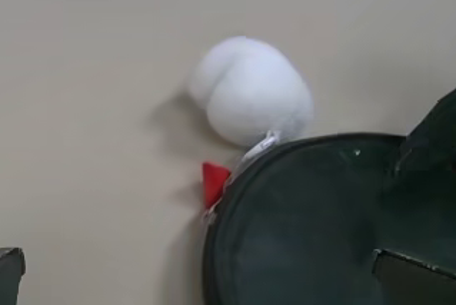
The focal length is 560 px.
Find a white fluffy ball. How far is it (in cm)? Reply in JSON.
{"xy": [255, 95], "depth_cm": 26.7}
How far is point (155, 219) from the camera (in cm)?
26.3
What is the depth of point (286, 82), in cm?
27.0
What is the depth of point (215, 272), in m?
0.21
